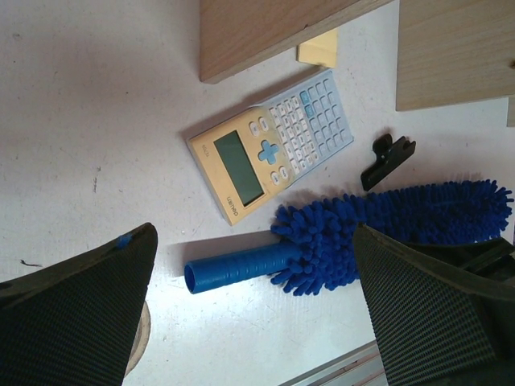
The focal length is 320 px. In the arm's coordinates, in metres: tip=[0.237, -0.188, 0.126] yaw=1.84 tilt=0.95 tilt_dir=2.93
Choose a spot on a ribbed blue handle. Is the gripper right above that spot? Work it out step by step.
Ribbed blue handle: at (208, 273)
Where the gripper would land: (174, 206)
Offset right in the picture ≈ 0.015 m
Offset up in the picture ≈ -0.048 m
Picture right, in the arm's axes = (cos(yaw), sin(yaw)) = (cos(1.84), sin(1.84)) = (-0.266, 0.964)
Picture up, in the arm's axes = (-sin(yaw), cos(yaw)) = (-0.964, -0.266)
Move = offset right * picture right + offset up * picture up = 0.015 * (-0.266, 0.964) + (-0.048) * (-0.964, -0.266) = (0.042, 0.027) m
Target = tip + move = (0.237, -0.188) + (0.042, 0.027) = (0.279, -0.161) m
Length of the move = sqrt(0.042^2 + 0.027^2) = 0.050 m
Lined up (within 0.02 m)? 0.050 >= 0.02, so no
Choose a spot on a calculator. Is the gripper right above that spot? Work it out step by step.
Calculator: at (258, 152)
Where the gripper would land: (174, 206)
Offset right in the picture ≈ 0.067 m
Offset up in the picture ≈ 0.044 m
Picture right, in the arm's axes = (cos(yaw), sin(yaw)) = (cos(1.84), sin(1.84)) = (-0.266, 0.964)
Picture up, in the arm's axes = (-sin(yaw), cos(yaw)) = (-0.964, -0.266)
Move = offset right * picture right + offset up * picture up = 0.067 * (-0.266, 0.964) + 0.044 * (-0.964, -0.266) = (-0.060, 0.053) m
Target = tip + move = (0.237, -0.188) + (-0.060, 0.053) = (0.177, -0.135) m
Length of the move = sqrt((-0.060)^2 + 0.053^2) = 0.080 m
Lined up (within 0.02 m)? 0.080 >= 0.02, so no
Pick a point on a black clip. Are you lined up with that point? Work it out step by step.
Black clip: at (390, 154)
Where the gripper would land: (174, 206)
Offset right in the picture ≈ 0.243 m
Offset up in the picture ≈ 0.047 m
Picture right, in the arm's axes = (cos(yaw), sin(yaw)) = (cos(1.84), sin(1.84)) = (-0.266, 0.964)
Picture up, in the arm's axes = (-sin(yaw), cos(yaw)) = (-0.964, -0.266)
Move = offset right * picture right + offset up * picture up = 0.243 * (-0.266, 0.964) + 0.047 * (-0.964, -0.266) = (-0.110, 0.222) m
Target = tip + move = (0.237, -0.188) + (-0.110, 0.222) = (0.127, 0.034) m
Length of the move = sqrt((-0.110)^2 + 0.222^2) = 0.248 m
Lined up (within 0.02 m)? 0.248 >= 0.02, so no
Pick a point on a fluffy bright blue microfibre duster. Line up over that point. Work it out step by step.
Fluffy bright blue microfibre duster: at (451, 213)
Where the gripper would land: (174, 206)
Offset right in the picture ≈ 0.353 m
Offset up in the picture ≈ -0.027 m
Picture right, in the arm's axes = (cos(yaw), sin(yaw)) = (cos(1.84), sin(1.84)) = (-0.266, 0.964)
Picture up, in the arm's axes = (-sin(yaw), cos(yaw)) = (-0.964, -0.266)
Move = offset right * picture right + offset up * picture up = 0.353 * (-0.266, 0.964) + (-0.027) * (-0.964, -0.266) = (-0.068, 0.347) m
Target = tip + move = (0.237, -0.188) + (-0.068, 0.347) = (0.169, 0.159) m
Length of the move = sqrt((-0.068)^2 + 0.347^2) = 0.354 m
Lined up to begin with (within 0.02 m)? 0.354 >= 0.02, so no
